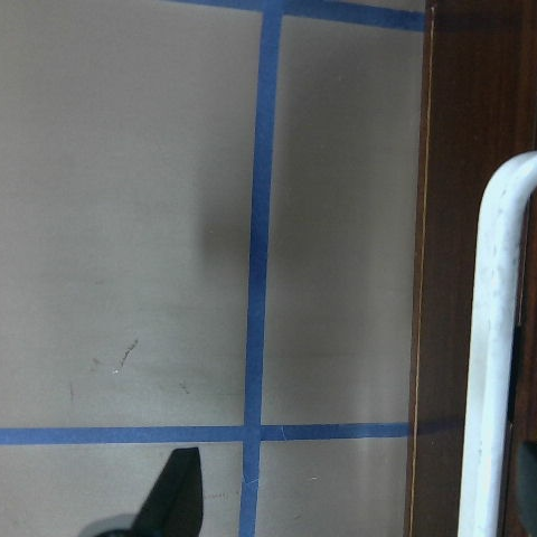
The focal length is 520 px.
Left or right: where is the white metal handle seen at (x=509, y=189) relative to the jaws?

right

